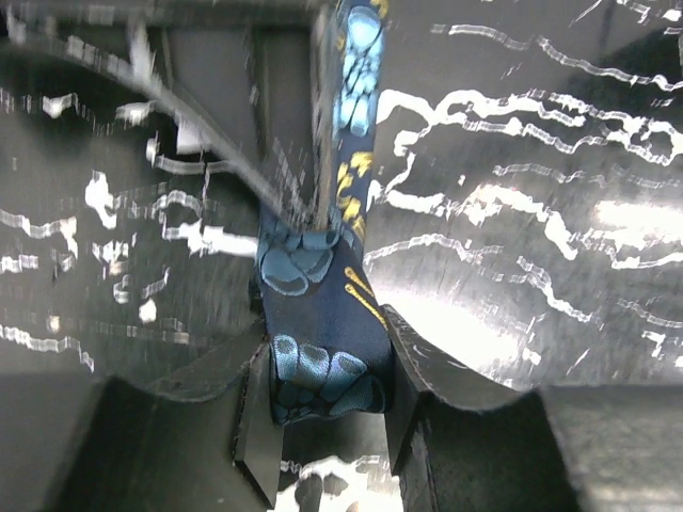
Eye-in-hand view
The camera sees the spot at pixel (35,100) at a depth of 0.183 metres.
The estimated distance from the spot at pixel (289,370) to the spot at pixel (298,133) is 0.085 metres.
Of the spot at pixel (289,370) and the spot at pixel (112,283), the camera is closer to the spot at pixel (289,370).
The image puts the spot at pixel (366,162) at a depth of 0.187 metres.
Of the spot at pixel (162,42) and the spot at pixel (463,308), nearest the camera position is the spot at pixel (162,42).
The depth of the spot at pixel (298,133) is 0.146 metres.
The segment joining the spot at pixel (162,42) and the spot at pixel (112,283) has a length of 0.096 metres.
